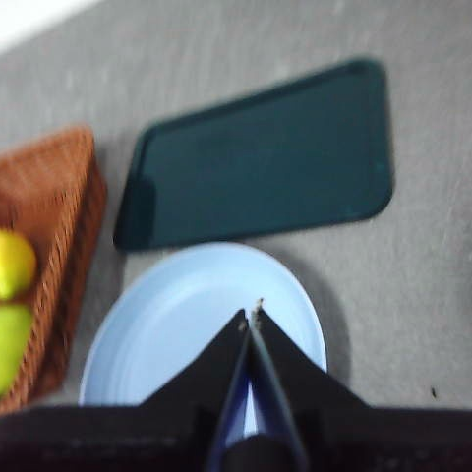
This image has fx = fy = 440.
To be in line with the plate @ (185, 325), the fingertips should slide fifty-four millimetres to the left.
